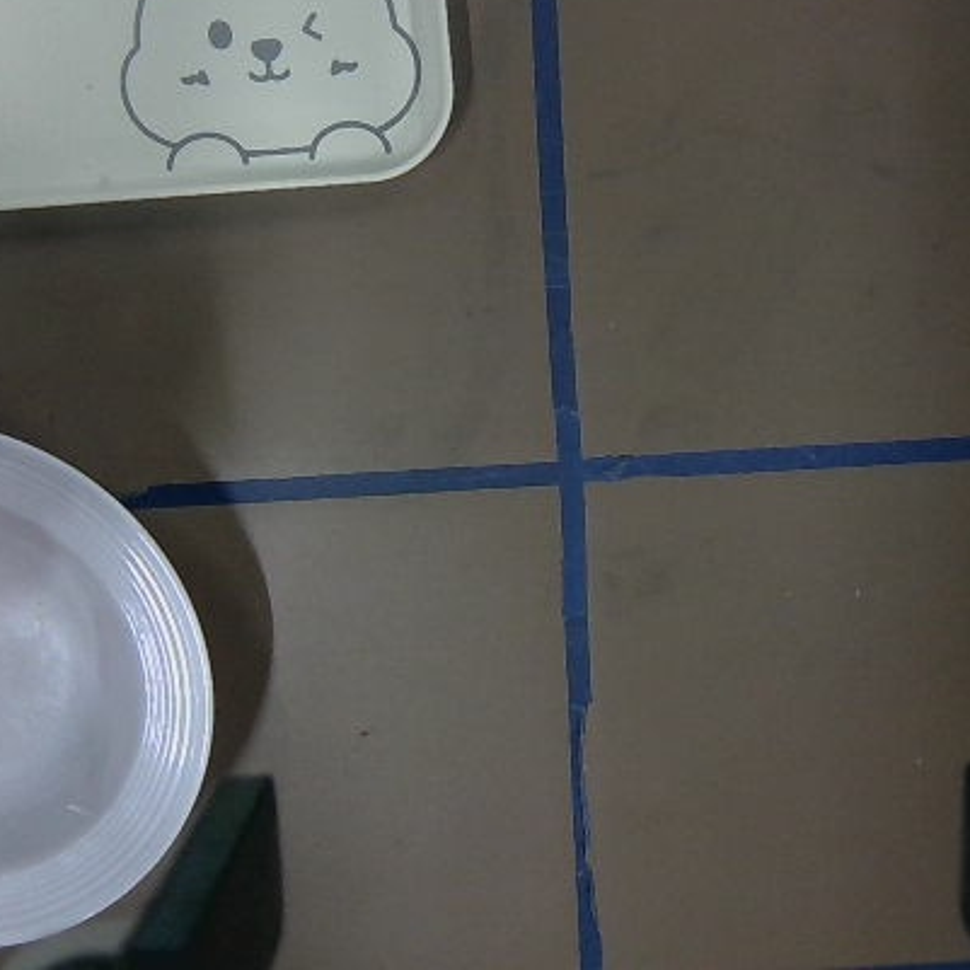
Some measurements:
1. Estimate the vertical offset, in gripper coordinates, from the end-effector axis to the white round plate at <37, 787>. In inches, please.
down by 5.5 in
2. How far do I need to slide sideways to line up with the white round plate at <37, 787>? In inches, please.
left by 8.7 in
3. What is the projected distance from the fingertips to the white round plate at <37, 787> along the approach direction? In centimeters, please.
30.2 cm
